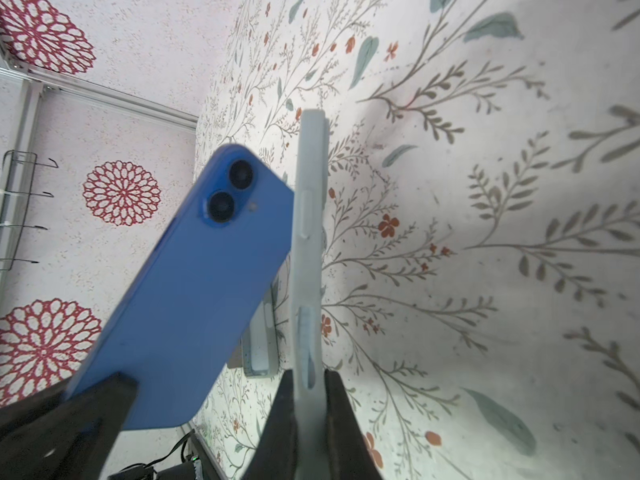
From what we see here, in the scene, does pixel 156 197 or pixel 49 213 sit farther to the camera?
pixel 156 197

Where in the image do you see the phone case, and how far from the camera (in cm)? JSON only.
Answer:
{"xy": [307, 249], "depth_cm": 9.1}

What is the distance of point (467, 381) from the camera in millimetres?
118

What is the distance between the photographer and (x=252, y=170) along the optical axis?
13.5cm

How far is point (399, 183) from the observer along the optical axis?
0.508ft

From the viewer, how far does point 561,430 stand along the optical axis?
9.3cm

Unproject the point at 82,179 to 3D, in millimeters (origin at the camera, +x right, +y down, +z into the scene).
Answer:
(-600, -144, 657)

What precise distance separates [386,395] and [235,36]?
57.6cm

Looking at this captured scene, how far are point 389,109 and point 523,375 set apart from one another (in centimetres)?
14.2

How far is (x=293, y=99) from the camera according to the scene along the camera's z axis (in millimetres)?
273

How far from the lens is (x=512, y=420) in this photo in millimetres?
104

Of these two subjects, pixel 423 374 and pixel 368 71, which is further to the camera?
pixel 368 71

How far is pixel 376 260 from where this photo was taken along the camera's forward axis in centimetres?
16.5

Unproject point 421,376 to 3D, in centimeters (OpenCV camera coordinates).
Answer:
(5.0, 6.3, 13.6)

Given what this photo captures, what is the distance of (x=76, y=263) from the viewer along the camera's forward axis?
62.4 cm

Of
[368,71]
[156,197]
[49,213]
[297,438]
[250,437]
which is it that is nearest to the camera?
[297,438]

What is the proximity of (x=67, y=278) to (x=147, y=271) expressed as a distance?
2.324 feet
